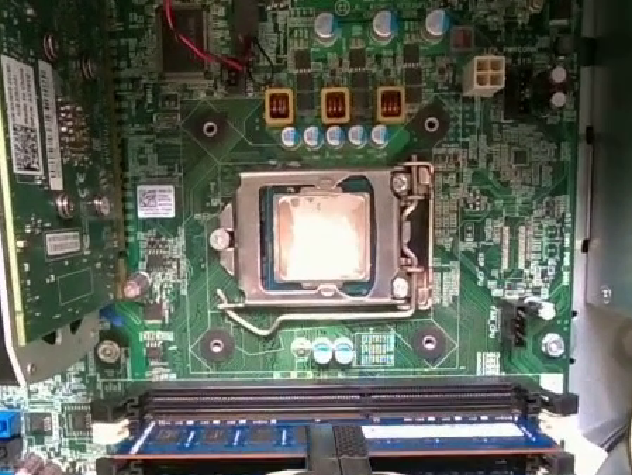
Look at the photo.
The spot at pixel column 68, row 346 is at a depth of 15.1 cm.
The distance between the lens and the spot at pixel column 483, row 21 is 19.1 cm.
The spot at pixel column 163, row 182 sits 19.1 cm from the camera.
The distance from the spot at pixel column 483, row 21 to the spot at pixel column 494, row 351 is 11.2 cm.
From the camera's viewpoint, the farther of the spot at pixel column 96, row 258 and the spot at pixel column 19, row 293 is the spot at pixel column 96, row 258.
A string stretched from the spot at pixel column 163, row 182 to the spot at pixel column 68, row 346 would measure 6.6 cm.
